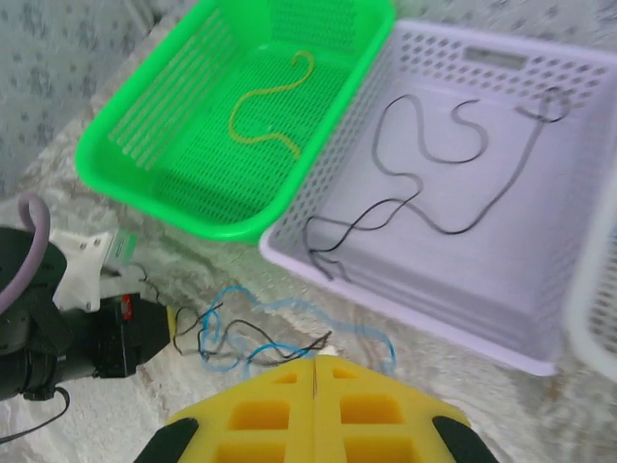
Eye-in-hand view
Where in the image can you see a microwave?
I don't see any microwave in this image.
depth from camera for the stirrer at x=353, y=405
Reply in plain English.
There isn't a stirrer in this view.
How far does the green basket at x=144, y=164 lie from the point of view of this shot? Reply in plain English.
I'd say 0.49m.
